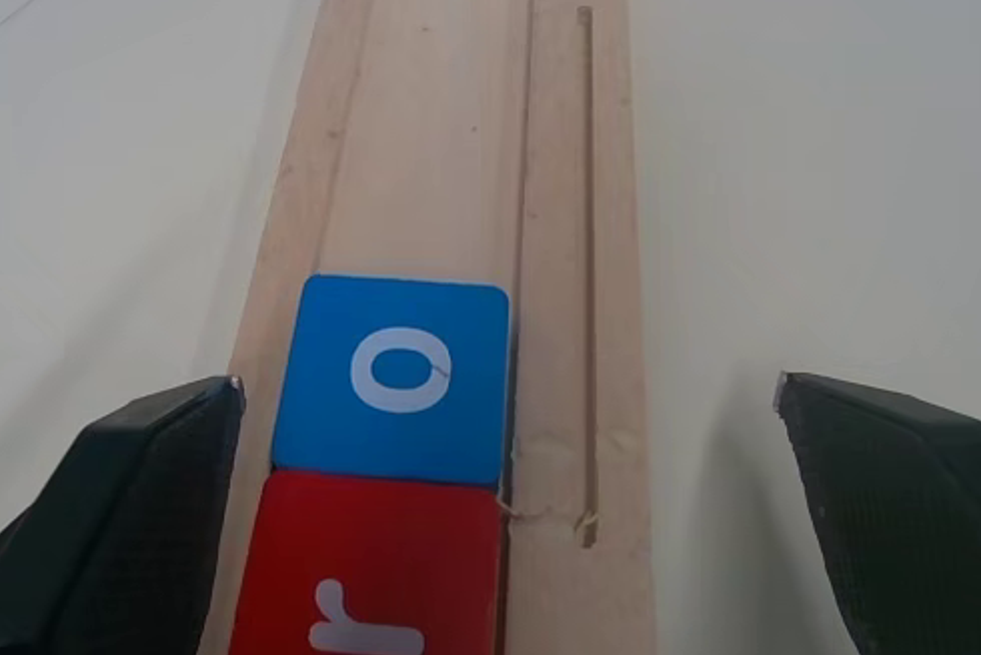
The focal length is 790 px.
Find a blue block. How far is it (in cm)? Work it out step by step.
Position in the image: (397, 361)
Edges: (287, 369), (505, 388)
Size in the image = √((505 - 287)² + (388 - 369)²) = 219 px
Actual size ≈ 2.7 cm
Depth = focal length × actual size / size in the image = 790 × 2.7 / 219 = 9.7 cm
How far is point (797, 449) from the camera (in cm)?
9.5
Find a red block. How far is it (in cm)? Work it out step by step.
Position in the image: (365, 615)
Edges: (238, 601), (495, 625)
Size in the image = √((495 - 238)² + (625 - 601)²) = 258 px
Actual size ≈ 2.8 cm
Depth = focal length × actual size / size in the image = 790 × 2.8 / 258 = 8.6 cm
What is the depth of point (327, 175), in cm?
12.5
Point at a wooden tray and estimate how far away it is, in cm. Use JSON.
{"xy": [459, 147], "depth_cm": 12.7}
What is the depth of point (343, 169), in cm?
12.5
